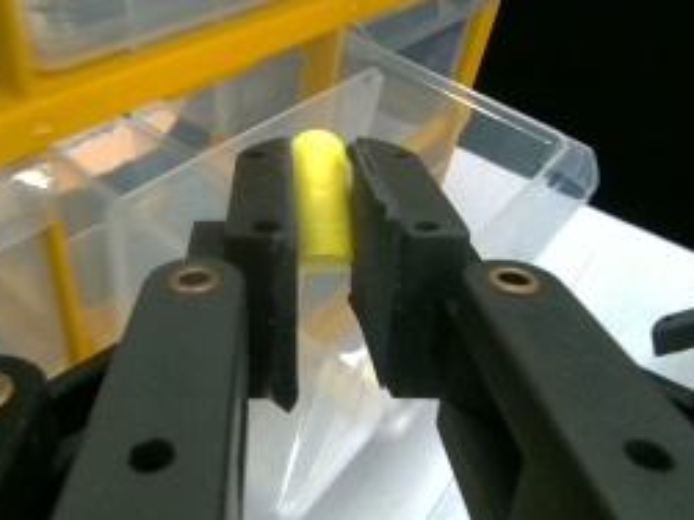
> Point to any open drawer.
(465, 147)
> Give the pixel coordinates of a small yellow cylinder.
(322, 195)
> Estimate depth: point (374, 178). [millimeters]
100 mm.
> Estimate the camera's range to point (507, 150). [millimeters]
199 mm.
